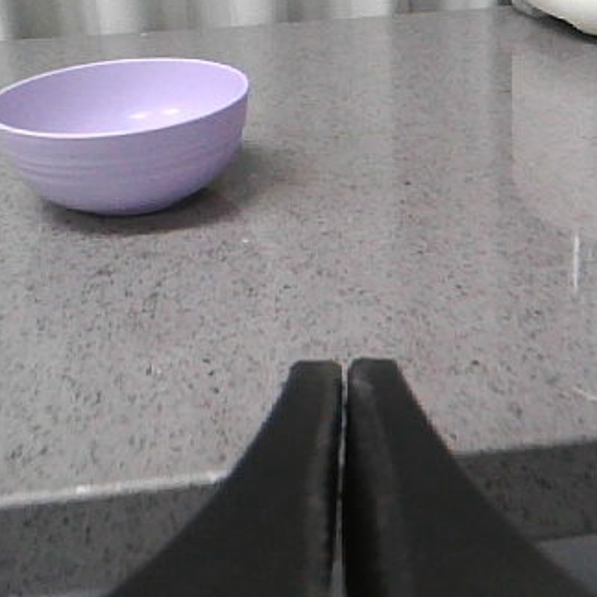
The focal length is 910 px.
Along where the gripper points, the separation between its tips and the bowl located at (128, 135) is 30.1 centimeters.
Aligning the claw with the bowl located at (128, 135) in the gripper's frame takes 9.7 centimeters left and 5.4 centimeters down.
